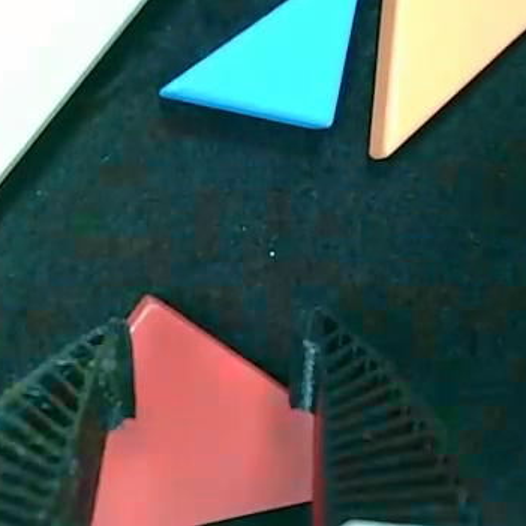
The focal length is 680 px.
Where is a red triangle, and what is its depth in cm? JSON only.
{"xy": [213, 448], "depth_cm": 14.1}
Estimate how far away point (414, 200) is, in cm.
14.7
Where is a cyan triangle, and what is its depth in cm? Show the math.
Position in the image: (279, 71)
Endpoints: (259, 19), (332, 122)
Span in the image = sqrt((332 - 259)^2 + (122 - 19)^2) = 126 px
Actual span: about 2.4 cm
Depth = focal length * actual span / span in the image = 680 * 2.4 / 126 = 13.0 cm
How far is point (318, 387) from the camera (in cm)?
11.4
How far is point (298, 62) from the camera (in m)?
0.132
